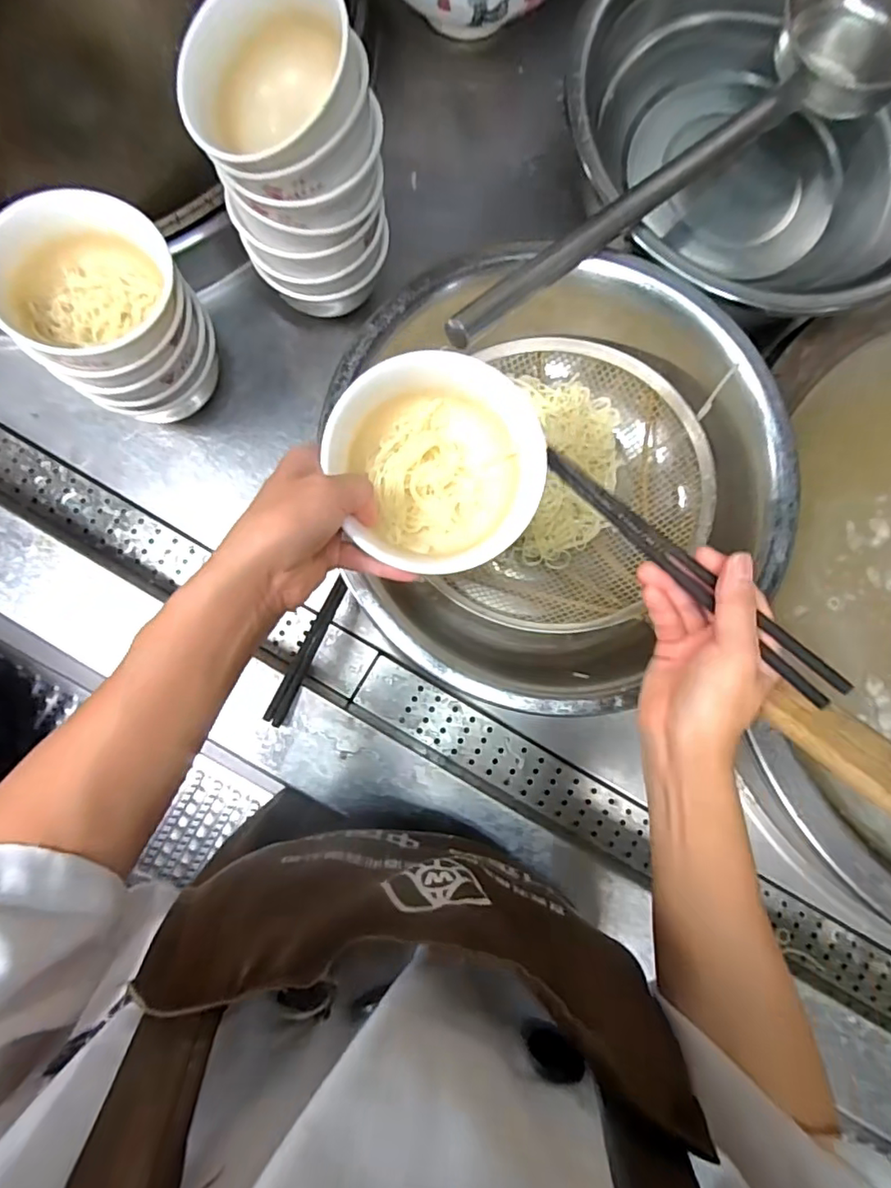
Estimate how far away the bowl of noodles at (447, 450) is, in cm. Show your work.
Edge pixels: (319, 463), (547, 463)
Real size ≈ 14.3 cm
Size in the image = 547 − 319 = 228 px
Focal length ≈ 570 px
Distance = focal length × real size / size in the image = 570 × 14.3 / 228 = 35.8 cm
